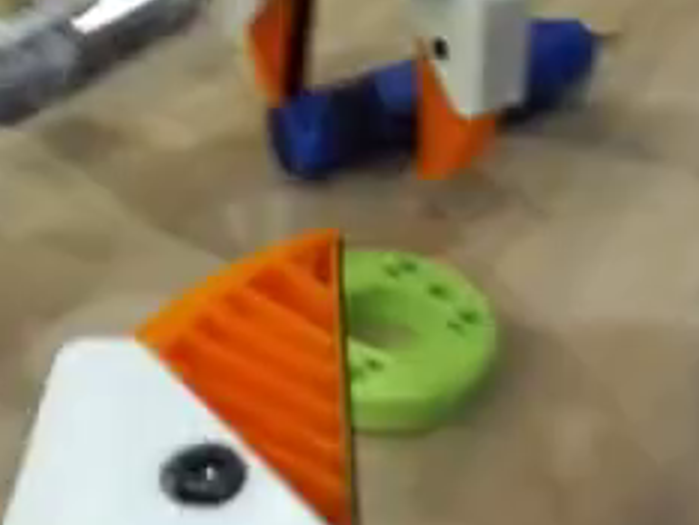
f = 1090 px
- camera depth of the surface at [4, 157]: 61.0 cm.
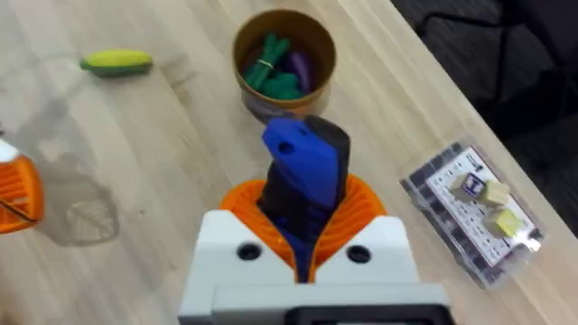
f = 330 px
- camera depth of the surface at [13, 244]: 44.0 cm.
